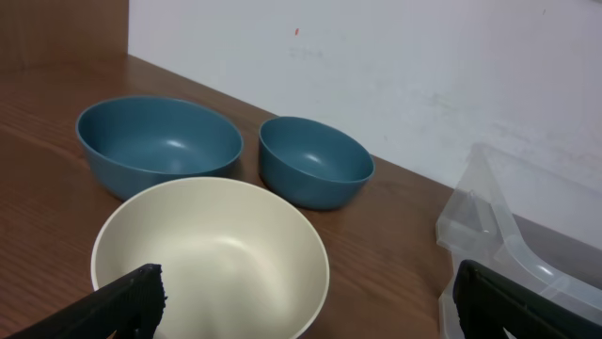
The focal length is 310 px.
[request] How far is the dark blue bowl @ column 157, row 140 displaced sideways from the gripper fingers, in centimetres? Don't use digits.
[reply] left by twenty centimetres
